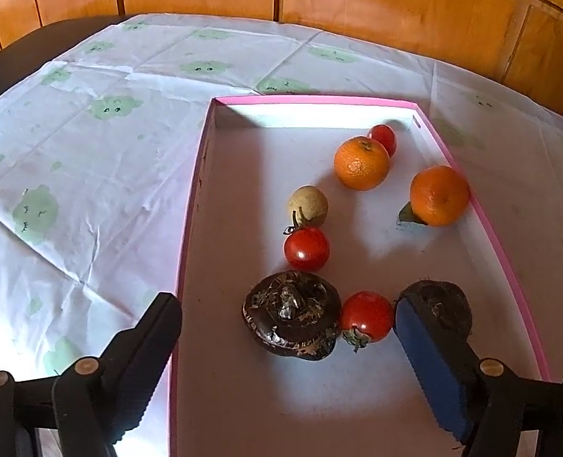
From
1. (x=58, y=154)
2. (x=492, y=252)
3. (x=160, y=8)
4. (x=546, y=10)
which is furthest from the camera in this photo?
(x=160, y=8)

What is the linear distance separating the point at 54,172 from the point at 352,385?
28.5 centimetres

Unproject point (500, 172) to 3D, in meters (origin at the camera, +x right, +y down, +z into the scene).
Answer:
(0.212, -0.051, 0.275)

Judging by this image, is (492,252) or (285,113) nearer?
(492,252)

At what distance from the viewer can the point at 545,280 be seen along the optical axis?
202 millimetres

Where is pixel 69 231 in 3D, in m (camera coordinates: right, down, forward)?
(-0.152, 0.005, 0.210)

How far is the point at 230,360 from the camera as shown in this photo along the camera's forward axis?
0.164 metres

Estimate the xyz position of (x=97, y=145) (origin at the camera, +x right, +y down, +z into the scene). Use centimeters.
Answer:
(-17.1, -7.4, 27.3)

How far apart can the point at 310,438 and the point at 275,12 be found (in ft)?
1.910

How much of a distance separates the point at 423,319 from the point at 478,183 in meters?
0.224

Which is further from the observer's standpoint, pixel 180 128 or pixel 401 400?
pixel 180 128

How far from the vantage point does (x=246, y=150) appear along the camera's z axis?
0.868 feet

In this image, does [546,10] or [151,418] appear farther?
[546,10]

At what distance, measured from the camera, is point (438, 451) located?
13.3cm

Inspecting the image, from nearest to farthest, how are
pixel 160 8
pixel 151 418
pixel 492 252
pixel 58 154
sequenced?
pixel 151 418 → pixel 492 252 → pixel 58 154 → pixel 160 8

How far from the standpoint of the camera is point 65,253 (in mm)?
197

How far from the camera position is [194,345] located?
0.168 metres

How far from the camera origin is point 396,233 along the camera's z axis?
0.720ft

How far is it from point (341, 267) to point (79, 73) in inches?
16.89

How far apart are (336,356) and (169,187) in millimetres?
166

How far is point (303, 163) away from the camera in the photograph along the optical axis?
258 mm

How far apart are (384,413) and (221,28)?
0.523 meters

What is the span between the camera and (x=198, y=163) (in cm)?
21.7
